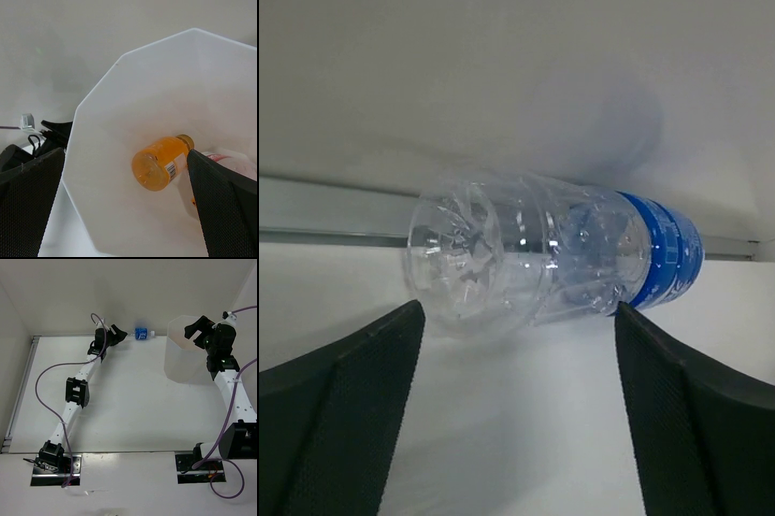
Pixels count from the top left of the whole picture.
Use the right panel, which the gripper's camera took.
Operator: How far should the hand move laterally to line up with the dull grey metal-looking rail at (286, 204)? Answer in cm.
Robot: Left: 8.1 cm
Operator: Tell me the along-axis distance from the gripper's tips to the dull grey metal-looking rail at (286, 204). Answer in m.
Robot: 0.026 m
